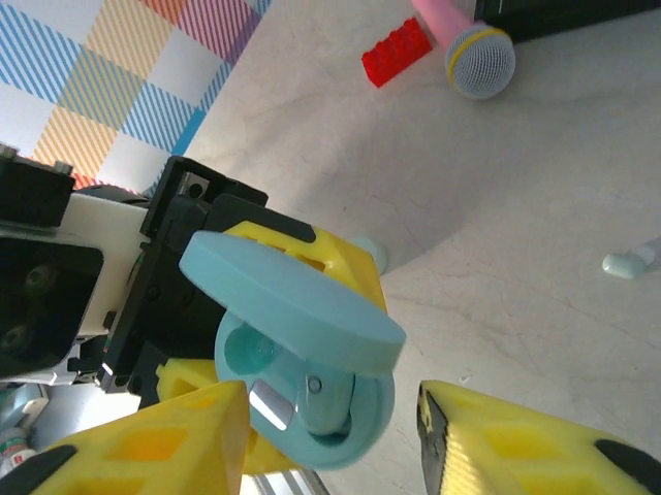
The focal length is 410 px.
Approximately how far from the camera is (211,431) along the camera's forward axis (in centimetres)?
6.8

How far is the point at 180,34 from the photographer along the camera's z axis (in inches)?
22.72

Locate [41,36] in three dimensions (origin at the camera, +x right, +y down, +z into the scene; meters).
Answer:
(-0.347, -0.260, 0.491)

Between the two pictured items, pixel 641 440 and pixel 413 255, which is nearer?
pixel 641 440

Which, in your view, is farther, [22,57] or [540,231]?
[22,57]

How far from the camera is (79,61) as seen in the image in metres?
0.527

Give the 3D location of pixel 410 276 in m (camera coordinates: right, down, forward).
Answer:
(0.074, 0.024, 0.353)

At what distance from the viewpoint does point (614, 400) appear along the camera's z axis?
0.825 ft

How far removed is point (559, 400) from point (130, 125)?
0.637m

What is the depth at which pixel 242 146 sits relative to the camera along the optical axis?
538mm

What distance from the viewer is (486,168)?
0.331 meters

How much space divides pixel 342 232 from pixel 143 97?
1.323 ft

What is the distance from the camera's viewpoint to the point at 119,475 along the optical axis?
0.057 m

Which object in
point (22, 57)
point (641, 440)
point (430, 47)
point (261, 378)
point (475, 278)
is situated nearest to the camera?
point (261, 378)

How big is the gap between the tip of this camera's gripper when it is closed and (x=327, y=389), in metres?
0.011

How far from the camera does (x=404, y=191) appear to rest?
14.73 inches

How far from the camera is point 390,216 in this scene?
378mm

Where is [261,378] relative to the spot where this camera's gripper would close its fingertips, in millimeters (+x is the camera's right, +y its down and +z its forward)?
(-20, 2, 23)

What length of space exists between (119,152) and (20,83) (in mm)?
149

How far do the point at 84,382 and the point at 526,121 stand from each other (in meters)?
0.471

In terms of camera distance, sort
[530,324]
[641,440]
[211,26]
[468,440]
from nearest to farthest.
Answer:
1. [468,440]
2. [641,440]
3. [530,324]
4. [211,26]

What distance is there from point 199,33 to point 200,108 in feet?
0.371

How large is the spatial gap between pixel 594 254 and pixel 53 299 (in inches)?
12.02

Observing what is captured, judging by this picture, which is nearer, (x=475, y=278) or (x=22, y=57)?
(x=475, y=278)

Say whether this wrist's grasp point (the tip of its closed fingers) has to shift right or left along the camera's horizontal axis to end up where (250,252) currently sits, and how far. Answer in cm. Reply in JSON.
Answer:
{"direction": "left", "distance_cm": 2.0}

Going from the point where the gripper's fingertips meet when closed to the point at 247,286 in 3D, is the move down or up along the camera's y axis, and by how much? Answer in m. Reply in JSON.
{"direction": "up", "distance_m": 0.028}

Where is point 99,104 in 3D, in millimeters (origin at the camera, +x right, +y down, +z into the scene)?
(-321, -205, 571)
